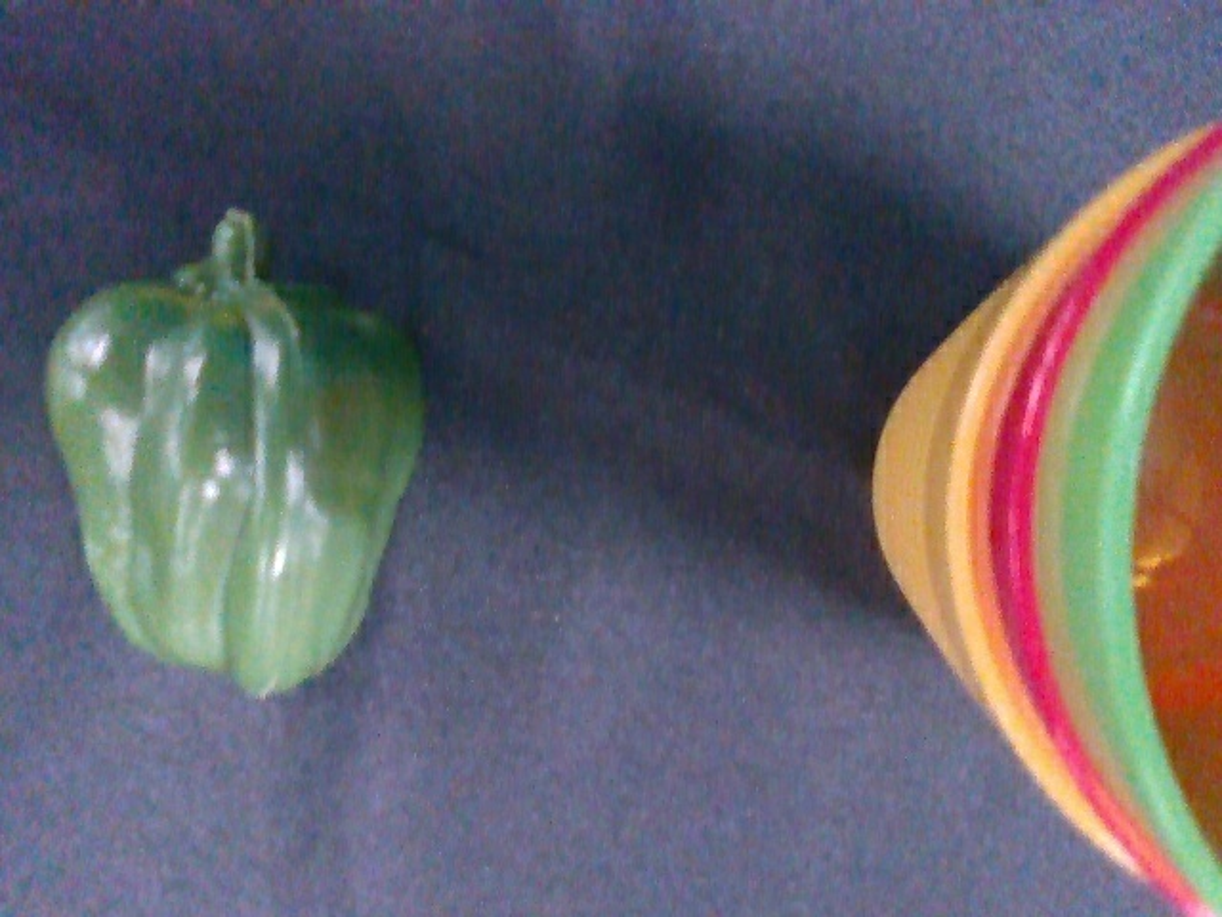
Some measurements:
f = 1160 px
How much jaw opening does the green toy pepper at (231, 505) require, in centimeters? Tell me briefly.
The real-world width of the green toy pepper at (231, 505) is close to 5.2 cm.
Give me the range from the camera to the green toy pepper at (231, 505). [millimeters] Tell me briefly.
From the lens, the green toy pepper at (231, 505) is about 149 mm away.
